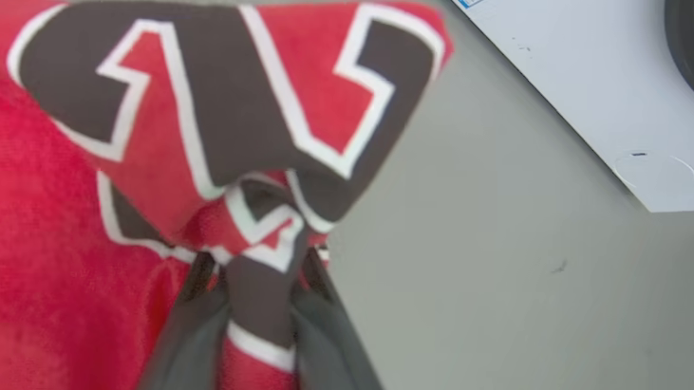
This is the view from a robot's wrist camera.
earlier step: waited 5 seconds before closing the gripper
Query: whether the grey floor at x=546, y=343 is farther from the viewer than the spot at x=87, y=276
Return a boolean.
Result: True
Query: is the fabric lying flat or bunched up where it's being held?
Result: bunched up
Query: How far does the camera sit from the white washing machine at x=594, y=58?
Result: 32.7in.
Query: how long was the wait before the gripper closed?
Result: 5 seconds
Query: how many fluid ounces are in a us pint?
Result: there are 16 fluid ounces in a us pint.
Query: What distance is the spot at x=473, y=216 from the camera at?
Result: 33.5in.
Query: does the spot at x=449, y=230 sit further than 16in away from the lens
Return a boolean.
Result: True
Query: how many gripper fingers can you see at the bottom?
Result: there are two gripper fingers.
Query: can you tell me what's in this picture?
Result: a gripper is holding a red cloth with a dark grey and white pattern over a plain grey surface, with part of a white object in the top right corner.
